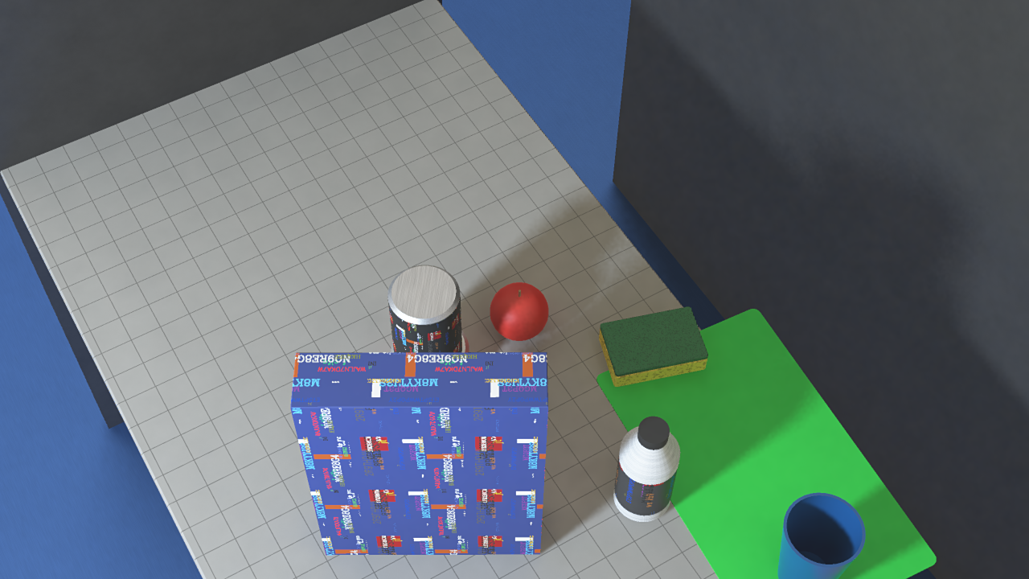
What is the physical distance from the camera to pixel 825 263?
1.984 metres

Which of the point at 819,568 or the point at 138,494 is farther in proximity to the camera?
the point at 138,494

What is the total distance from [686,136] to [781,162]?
254mm

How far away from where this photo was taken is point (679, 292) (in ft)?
7.815

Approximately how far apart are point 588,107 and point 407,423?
59.00 inches

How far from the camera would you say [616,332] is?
1.551 m

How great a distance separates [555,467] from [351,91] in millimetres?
590

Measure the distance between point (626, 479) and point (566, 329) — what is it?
24.5 cm

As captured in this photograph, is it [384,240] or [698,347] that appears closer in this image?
[698,347]

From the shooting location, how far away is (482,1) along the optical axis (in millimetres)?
2778

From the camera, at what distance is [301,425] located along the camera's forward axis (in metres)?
1.211

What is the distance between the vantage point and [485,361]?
1.214 m

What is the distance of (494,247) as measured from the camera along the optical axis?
1653 millimetres

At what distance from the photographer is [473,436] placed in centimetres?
122.9

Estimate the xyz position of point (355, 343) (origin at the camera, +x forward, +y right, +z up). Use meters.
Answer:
(1.575, -0.177, -0.060)

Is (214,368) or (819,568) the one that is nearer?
(819,568)

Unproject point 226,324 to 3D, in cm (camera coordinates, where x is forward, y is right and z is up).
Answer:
(158.8, -32.4, -3.9)
